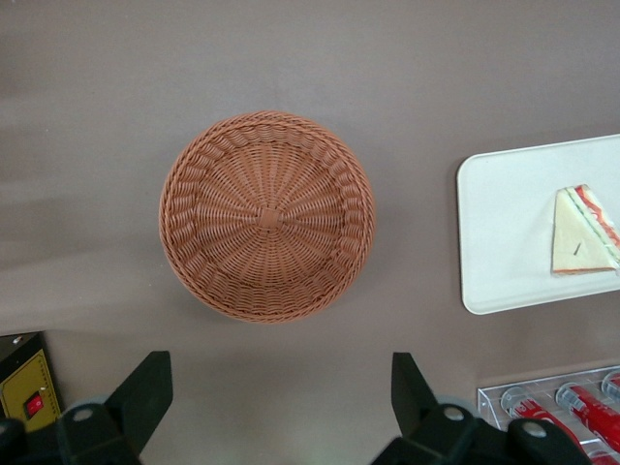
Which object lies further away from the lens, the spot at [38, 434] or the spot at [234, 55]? spot at [234, 55]
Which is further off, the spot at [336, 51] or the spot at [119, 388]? spot at [336, 51]
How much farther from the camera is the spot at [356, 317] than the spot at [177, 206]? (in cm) 10.7
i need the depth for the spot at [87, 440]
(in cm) 9.3
